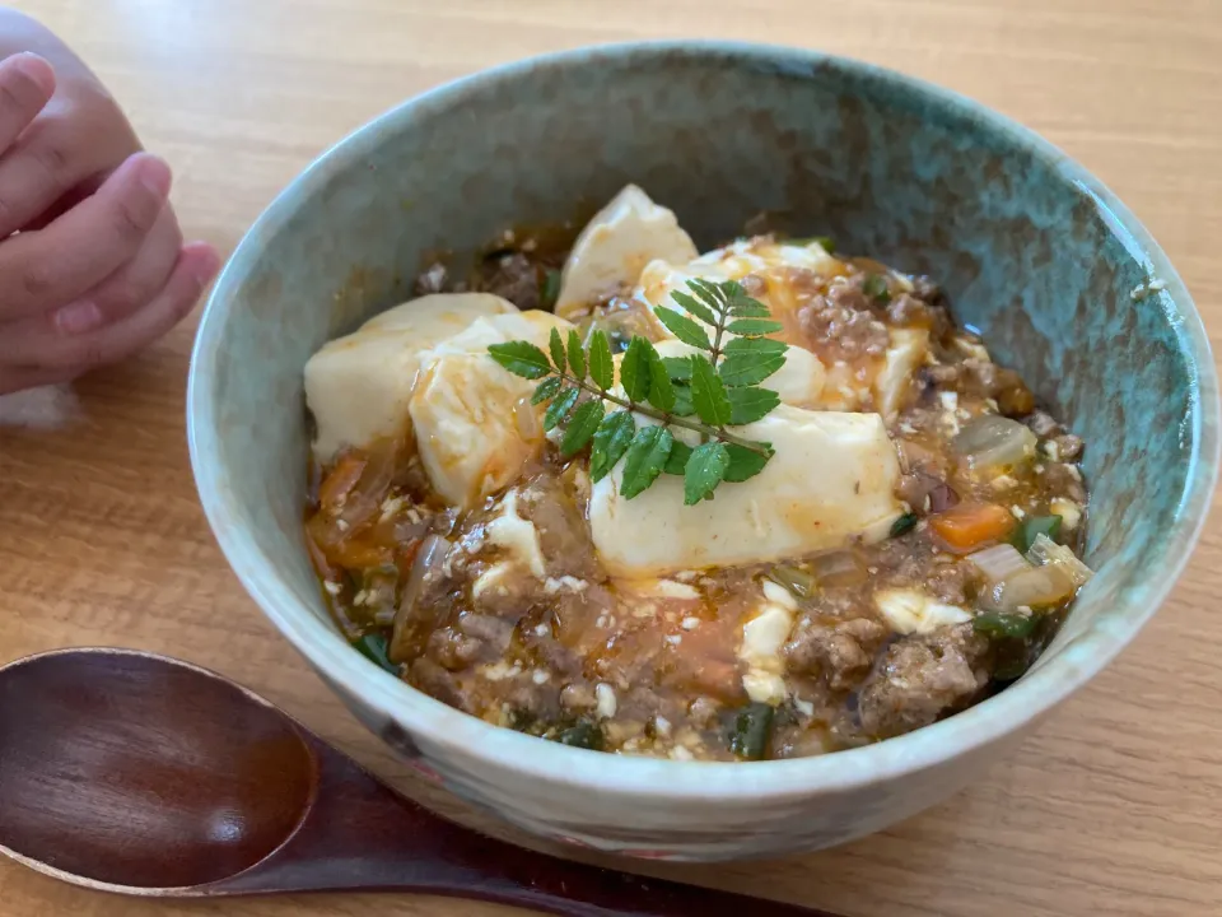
**What is the distance between the camera and the white tofu cube near <760, 507>, in m? Tell me briefly.**
0.211 meters from the camera.

**Say which is nearer to the lens: pixel <621, 242> or the sansho leaf sprig. Tell me briefly.**
The sansho leaf sprig, I think.

**What depth does the camera see the onion piece near <415, 592> at, in m? Tell me briefly.**
0.217 meters from the camera.

**Estimate the camera's range to the diced carrot near <971, 525>. I need it in m. Tell me briefly.**
Estimated at 0.220 meters.

